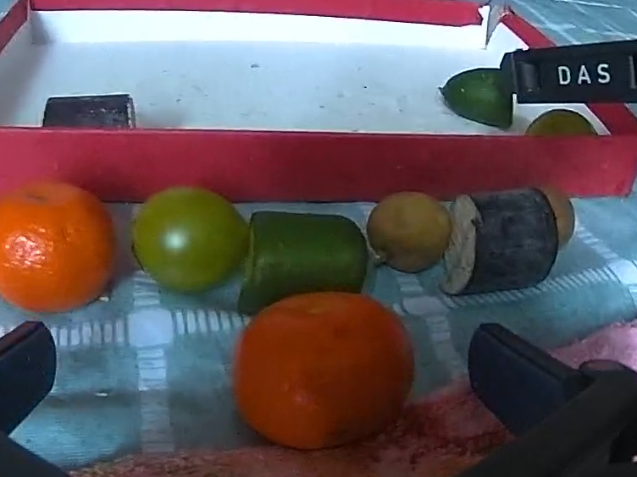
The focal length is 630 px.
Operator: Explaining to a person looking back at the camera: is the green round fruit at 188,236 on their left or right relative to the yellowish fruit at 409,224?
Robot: right
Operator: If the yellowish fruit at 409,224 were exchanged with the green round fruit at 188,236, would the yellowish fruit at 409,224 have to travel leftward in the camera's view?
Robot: yes
